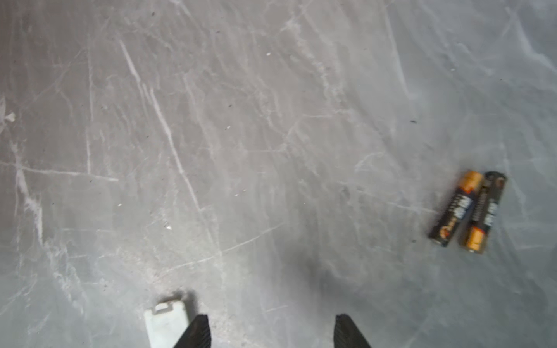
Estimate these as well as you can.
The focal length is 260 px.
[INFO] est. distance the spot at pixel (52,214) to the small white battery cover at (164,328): 4 inches
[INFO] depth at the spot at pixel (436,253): 6 inches
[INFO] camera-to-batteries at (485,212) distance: 6 inches
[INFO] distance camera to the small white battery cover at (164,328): 6 inches
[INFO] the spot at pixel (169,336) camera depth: 6 inches
